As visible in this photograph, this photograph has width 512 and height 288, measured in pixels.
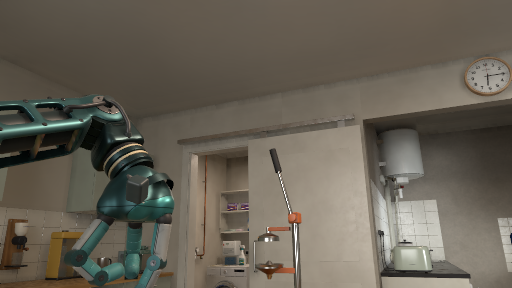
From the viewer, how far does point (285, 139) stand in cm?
307.3

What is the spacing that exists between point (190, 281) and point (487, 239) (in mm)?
3451

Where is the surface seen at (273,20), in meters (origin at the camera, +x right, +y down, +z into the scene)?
(0.111, -0.783, 2.215)

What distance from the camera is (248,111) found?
11.044ft

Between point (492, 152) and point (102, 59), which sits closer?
point (102, 59)

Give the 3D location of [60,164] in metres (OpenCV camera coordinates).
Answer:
(-1.655, 0.174, 2.958)

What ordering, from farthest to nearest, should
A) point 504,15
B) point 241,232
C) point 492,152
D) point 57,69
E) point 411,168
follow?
point 241,232 → point 492,152 → point 411,168 → point 57,69 → point 504,15

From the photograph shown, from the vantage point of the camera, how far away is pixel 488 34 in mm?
2403

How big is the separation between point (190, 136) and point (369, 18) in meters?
2.067

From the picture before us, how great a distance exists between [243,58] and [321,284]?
182.0 centimetres

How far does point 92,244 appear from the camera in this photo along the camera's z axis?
39.3cm

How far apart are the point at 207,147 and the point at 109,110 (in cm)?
297.2

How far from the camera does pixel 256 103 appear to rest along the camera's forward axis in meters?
3.353

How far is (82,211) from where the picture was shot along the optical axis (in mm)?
2915

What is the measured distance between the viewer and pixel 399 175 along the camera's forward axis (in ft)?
13.469

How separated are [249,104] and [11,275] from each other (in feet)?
7.590

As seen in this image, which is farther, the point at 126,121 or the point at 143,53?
the point at 143,53

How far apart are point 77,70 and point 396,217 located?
3.928 meters

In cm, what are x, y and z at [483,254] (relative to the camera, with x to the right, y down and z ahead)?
(266.7, 129.5, 409.6)

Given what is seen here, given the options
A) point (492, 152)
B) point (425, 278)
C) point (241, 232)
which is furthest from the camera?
point (241, 232)

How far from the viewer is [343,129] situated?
9.478ft

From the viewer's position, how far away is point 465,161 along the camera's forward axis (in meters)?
4.405

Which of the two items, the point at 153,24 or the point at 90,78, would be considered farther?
the point at 90,78
